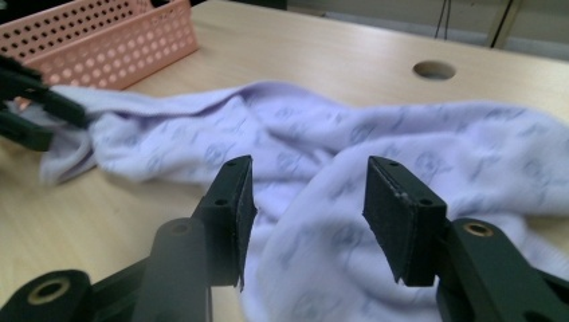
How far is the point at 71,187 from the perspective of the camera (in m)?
0.298

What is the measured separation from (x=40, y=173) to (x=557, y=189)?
46.6 centimetres

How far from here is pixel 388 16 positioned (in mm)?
1434

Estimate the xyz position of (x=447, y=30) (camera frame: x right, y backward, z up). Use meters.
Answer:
(0.744, -1.318, 0.594)

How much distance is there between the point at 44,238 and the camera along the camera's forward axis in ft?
0.843

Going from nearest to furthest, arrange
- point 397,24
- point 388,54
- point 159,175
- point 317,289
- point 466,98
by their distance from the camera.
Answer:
point 317,289 → point 159,175 → point 466,98 → point 388,54 → point 397,24

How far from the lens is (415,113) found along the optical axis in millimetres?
247

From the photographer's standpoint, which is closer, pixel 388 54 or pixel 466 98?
pixel 466 98

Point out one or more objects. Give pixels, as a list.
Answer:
- towel (336, 154)

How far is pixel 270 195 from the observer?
0.245m

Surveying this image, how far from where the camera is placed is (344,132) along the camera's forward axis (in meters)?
0.253

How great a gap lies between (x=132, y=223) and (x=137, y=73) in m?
0.267

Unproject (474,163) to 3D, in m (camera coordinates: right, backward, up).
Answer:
(0.139, -0.212, -0.002)

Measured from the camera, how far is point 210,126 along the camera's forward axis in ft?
0.957

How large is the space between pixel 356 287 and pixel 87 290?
0.516 feet

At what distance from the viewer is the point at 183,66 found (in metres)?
0.457

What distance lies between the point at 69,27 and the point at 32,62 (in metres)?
0.224

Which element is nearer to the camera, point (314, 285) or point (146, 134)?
point (314, 285)
